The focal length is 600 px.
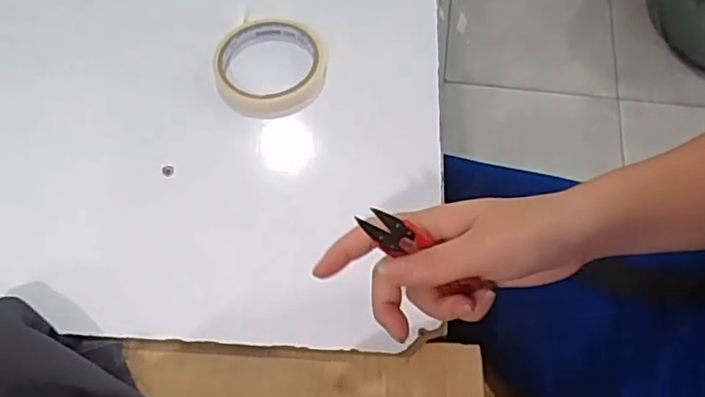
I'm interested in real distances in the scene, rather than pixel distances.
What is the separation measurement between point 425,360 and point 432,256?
12.0 cm

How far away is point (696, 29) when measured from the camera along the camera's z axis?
1.419 m

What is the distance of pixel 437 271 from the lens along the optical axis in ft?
1.050

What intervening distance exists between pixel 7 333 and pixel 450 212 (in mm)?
293

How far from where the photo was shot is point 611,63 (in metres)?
1.465

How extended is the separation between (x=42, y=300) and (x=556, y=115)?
1266mm

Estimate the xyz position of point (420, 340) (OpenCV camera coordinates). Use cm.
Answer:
(4.6, 9.7, 41.5)

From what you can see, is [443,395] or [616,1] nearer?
[443,395]

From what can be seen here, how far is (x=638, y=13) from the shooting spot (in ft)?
5.098

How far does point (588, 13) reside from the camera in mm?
1558

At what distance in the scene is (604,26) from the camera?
5.040 feet

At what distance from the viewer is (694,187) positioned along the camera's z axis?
1.160 feet

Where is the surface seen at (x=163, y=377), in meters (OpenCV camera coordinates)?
(-0.129, 0.122, 0.406)

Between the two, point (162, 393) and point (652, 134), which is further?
point (652, 134)

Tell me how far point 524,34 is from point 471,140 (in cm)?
31.5

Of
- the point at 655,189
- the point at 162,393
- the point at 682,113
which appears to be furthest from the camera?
the point at 682,113

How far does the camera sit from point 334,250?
360 mm

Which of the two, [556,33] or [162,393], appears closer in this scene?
[162,393]

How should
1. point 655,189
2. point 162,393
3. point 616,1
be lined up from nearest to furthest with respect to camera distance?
point 655,189 < point 162,393 < point 616,1

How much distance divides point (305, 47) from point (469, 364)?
29.4 centimetres

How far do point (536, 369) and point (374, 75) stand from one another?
1036 millimetres

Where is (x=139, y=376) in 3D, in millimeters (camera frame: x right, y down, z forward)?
(-146, 121, 406)

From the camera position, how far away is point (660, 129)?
1.429 metres
